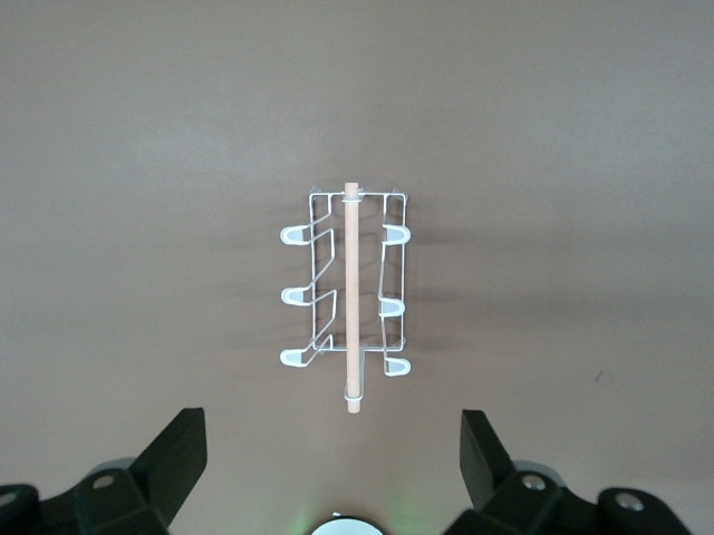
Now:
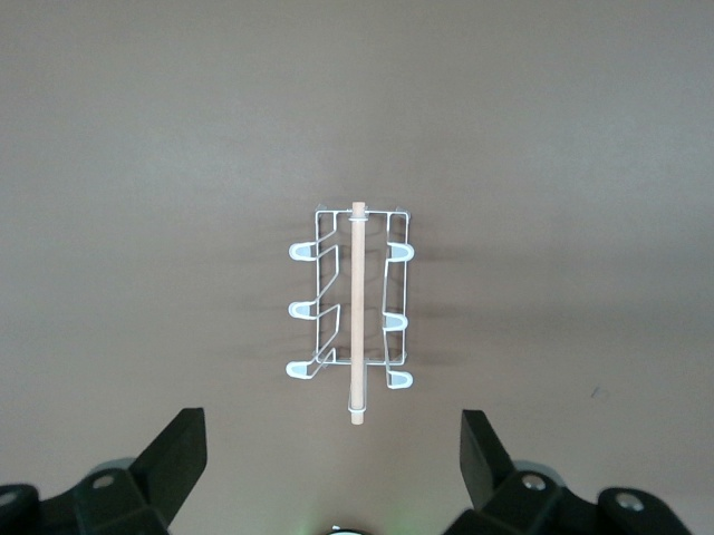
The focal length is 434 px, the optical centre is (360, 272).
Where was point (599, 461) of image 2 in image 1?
[603, 446]
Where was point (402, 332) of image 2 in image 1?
[400, 318]
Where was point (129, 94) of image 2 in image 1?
[113, 73]
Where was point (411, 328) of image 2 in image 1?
[409, 313]
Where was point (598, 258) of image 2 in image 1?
[603, 238]
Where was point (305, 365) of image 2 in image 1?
[299, 352]
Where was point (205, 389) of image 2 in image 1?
[202, 379]
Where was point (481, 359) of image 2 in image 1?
[482, 344]
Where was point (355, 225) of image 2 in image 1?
[348, 207]
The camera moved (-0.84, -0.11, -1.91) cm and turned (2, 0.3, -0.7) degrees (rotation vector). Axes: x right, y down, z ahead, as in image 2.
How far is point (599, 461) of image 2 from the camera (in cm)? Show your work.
Match in image 1: (603, 446)
Lens distortion: small
With the camera's turn undone = (603, 446) rotated by (-2, -0.3, 0.7) degrees = (601, 466)
Parallax in y = 466 - 461 = 5 px, too small to triangulate
Estimated depth: about 67.7 cm
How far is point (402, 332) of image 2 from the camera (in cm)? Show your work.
Match in image 1: (400, 318)
Lens distortion: small
With the camera's turn undone = (400, 318) rotated by (-2, -0.3, 0.7) degrees = (397, 334)
Parallax in x = 397 - 402 = -5 px, too small to triangulate
Estimated depth: about 64.9 cm
